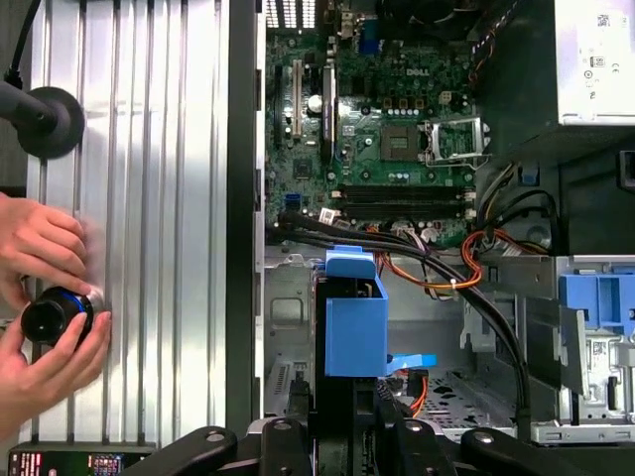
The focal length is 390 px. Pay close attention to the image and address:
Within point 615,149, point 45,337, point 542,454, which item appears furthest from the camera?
point 45,337

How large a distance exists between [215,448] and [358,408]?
0.157 ft

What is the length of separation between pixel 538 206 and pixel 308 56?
0.320 m

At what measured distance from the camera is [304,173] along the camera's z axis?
1.452ft

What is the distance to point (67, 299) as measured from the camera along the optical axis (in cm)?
41.8

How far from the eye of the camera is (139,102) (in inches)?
18.08

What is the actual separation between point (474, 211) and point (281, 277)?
0.746 ft

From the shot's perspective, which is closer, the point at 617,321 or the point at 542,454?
the point at 542,454

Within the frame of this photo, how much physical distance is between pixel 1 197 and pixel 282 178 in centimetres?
31.7

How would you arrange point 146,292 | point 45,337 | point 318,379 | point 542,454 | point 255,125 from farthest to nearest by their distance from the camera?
1. point 146,292
2. point 45,337
3. point 255,125
4. point 318,379
5. point 542,454

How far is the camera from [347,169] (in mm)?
444

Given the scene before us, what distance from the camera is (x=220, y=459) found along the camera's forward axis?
96mm

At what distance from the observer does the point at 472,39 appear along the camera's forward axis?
0.425m

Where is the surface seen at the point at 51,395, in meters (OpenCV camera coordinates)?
(-0.274, 0.157, 0.398)

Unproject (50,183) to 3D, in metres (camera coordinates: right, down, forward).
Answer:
(-0.312, -0.068, 0.453)

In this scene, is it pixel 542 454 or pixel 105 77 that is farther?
pixel 105 77

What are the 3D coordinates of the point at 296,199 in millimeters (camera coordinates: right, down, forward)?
(-24, -47, 435)

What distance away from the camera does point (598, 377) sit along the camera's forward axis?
0.298m

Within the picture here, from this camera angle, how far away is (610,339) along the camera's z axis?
0.299 meters

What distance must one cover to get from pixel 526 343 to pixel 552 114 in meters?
0.195

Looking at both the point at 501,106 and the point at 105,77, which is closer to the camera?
the point at 501,106

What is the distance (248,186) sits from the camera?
0.931ft

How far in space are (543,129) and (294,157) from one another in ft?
0.806
